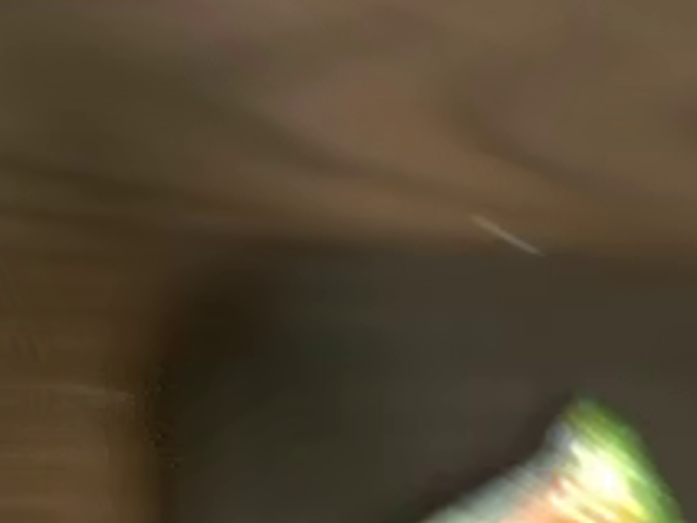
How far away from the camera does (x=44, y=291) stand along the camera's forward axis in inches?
11.77

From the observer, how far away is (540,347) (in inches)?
13.31

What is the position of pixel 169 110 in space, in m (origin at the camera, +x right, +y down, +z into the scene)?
(-0.055, -0.046, 0.336)

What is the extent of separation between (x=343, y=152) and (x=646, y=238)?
0.112 m

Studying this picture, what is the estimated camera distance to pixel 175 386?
295 mm

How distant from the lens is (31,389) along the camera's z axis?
0.286 metres

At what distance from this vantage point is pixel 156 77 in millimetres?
339

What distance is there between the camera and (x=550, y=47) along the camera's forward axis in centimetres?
39.8

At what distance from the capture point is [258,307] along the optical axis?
1.022ft

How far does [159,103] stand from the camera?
0.335m

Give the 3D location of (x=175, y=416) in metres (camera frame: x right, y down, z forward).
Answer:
(-0.047, 0.042, 0.291)

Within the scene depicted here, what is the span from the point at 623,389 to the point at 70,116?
191 mm

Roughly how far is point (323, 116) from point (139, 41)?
6.2cm

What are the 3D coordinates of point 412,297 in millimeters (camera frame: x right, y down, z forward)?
(20, 11, 329)

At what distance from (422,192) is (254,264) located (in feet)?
0.216

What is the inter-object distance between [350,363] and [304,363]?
14 millimetres

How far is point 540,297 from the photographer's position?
345 millimetres

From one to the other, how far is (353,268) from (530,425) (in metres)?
0.073
